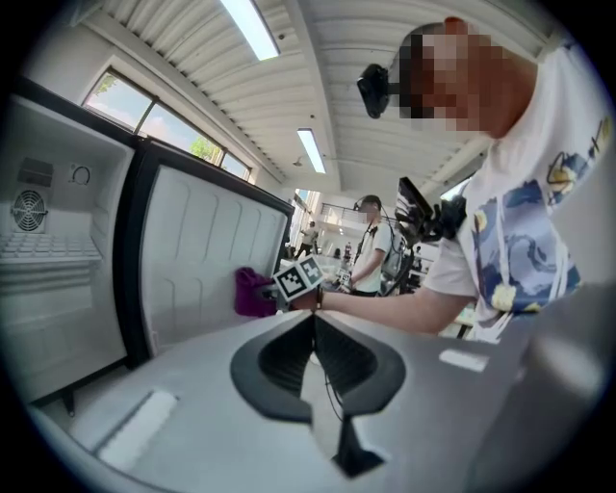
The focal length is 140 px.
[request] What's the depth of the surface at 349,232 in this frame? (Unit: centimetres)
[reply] 351.4 centimetres
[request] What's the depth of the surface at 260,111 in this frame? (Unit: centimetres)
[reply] 164.3 centimetres
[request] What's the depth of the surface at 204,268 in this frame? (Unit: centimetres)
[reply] 25.4 centimetres
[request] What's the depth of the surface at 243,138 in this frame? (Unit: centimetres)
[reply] 231.3 centimetres
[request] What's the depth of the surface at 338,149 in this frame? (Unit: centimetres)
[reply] 225.1 centimetres
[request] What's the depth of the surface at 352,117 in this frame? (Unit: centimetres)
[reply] 148.1 centimetres
